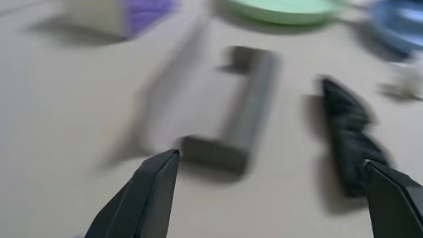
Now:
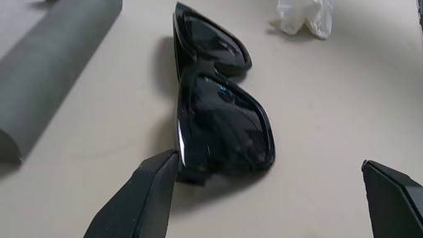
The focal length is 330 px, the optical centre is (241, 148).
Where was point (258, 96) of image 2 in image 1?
[382, 145]
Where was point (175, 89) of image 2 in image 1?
[327, 134]
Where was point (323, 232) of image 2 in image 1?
out of view
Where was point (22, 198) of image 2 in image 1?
[251, 198]
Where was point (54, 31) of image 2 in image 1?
[256, 96]
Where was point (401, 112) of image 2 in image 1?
out of view
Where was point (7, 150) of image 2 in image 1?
[242, 169]
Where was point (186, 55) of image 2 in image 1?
[334, 114]
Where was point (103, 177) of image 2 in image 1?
[292, 191]
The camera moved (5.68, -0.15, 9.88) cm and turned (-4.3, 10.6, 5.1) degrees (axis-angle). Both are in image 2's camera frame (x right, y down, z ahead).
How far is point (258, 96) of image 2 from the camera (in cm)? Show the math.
Same point in image 1: (382, 145)
Lens distortion: small
With the camera's turn undone = (382, 145) rotated by (4.3, -10.6, -5.1) degrees = (313, 112)
Shift in x = 313 − 258 = 55 px
Pixels from centre = 313 − 241 = 72 px
Depth = (focal length × move right − pixels from centre × move ahead) / shift = (330 × 5.68 − 72 × 9.88) / 55 = (1874.4 − 711.36) / 55 = 1163.04 / 55 = 21.1 cm
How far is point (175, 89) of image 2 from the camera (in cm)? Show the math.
Same point in image 1: (327, 134)
Lens distortion: small
With the camera's turn undone = (327, 134) rotated by (4.3, -10.6, -5.1) degrees = (262, 105)
Shift in x = 262 − 175 = 87 px
Pixels from centre = 262 − 241 = 21 px
Depth = (focal length × move right − pixels from centre × move ahead) / shift = (330 × 5.68 − 21 × 9.88) / 87 = (1874.4 − 207.48) / 87 = 1666.92 / 87 = 19.2 cm
